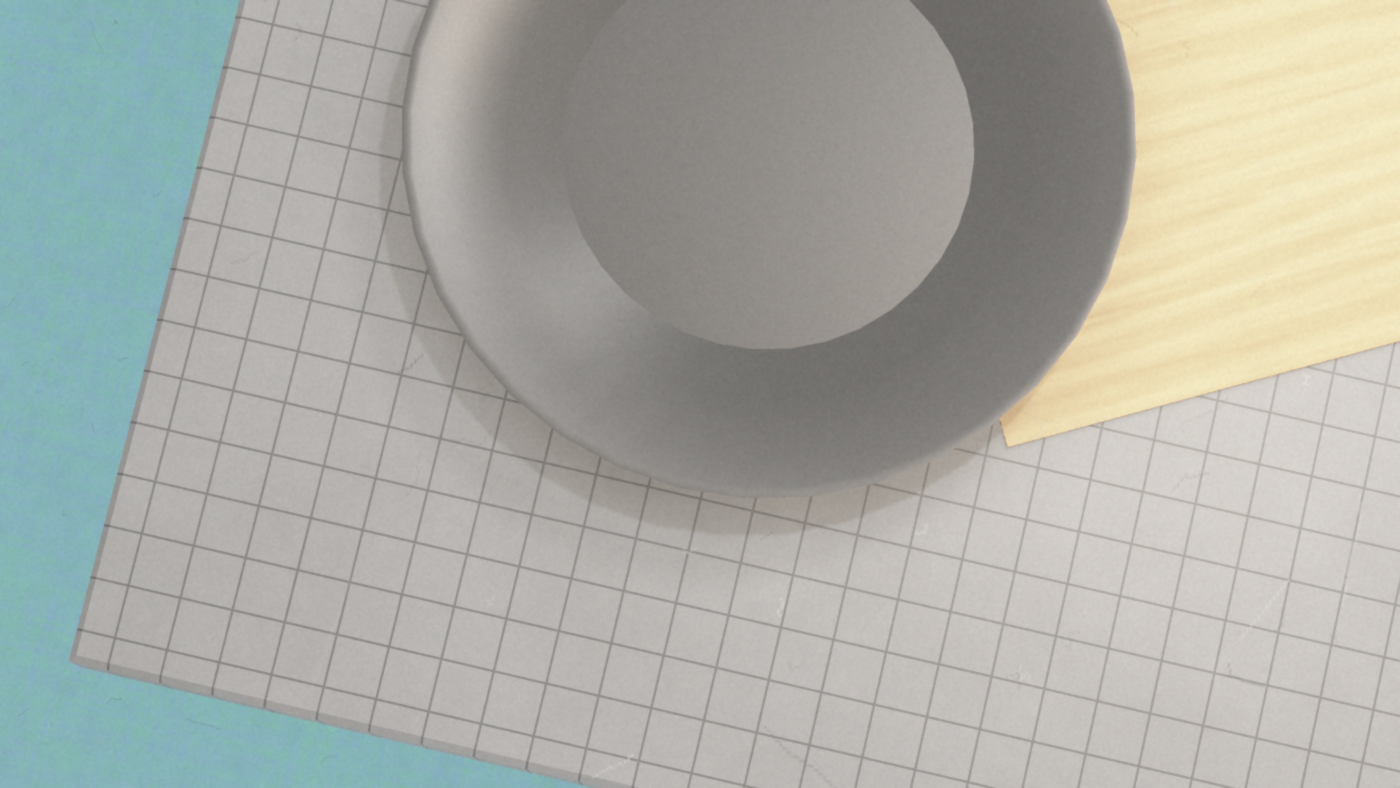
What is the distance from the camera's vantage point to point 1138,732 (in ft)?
3.249

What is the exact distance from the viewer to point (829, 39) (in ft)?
3.324

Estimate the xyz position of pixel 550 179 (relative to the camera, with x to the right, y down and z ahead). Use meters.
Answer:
(-0.040, -0.058, 1.006)

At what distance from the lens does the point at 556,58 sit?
1010 mm

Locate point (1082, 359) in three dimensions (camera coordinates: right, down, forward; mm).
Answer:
(103, -9, 1004)

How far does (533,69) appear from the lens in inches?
39.68

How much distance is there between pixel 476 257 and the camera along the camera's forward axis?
39.10 inches

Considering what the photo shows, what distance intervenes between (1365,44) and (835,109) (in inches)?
5.76

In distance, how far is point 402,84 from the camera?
3.339 feet

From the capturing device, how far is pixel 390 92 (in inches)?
40.06

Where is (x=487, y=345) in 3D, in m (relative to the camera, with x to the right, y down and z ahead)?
(-0.056, -0.013, 0.986)

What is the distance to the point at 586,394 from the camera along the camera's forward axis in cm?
98.7

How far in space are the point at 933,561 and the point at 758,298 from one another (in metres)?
0.085

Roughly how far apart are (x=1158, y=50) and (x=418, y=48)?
0.662 ft

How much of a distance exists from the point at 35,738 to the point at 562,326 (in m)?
0.881

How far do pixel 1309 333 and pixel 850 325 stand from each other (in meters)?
0.124

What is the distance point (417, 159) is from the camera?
3.259 ft

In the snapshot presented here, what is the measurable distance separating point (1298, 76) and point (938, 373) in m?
0.131
